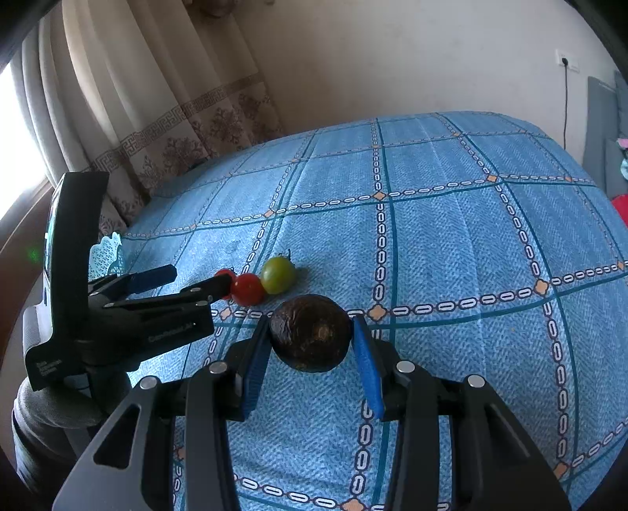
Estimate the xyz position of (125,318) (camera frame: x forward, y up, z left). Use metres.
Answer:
(0.098, -0.032, 0.100)

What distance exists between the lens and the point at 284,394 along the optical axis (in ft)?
0.45

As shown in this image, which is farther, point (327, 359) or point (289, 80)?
point (289, 80)

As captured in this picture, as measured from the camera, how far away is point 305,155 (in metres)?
0.36

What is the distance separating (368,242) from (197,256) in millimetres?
193

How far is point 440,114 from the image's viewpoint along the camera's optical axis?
1.120ft

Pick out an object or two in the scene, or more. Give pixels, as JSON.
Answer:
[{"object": "grey glove", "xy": [51, 409]}]

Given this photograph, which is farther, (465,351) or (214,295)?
(214,295)

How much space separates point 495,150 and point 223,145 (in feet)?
2.53

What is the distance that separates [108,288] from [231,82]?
3.252 ft

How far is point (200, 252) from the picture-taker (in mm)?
265

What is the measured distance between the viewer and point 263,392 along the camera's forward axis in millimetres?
142

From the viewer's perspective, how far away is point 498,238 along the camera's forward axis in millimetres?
150

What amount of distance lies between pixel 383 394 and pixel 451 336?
3.35 inches

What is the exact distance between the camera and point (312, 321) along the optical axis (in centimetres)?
10.6

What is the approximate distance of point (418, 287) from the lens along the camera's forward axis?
157 mm

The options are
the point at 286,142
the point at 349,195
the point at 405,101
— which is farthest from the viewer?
the point at 405,101

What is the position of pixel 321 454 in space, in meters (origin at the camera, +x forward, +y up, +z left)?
(0.104, -0.111, -0.005)
